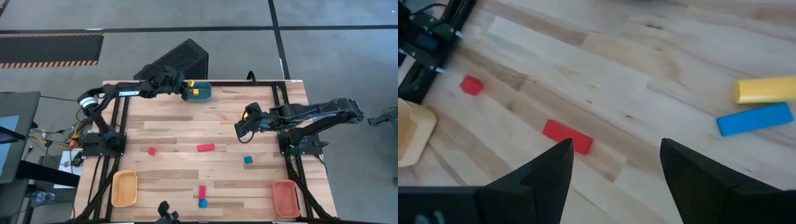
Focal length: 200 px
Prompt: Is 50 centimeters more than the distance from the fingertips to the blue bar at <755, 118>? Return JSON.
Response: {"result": true}

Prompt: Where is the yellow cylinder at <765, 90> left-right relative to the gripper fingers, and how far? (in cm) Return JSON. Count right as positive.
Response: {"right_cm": 18.9}

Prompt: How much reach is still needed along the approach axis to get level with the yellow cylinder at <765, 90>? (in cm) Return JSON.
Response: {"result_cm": 13.8}

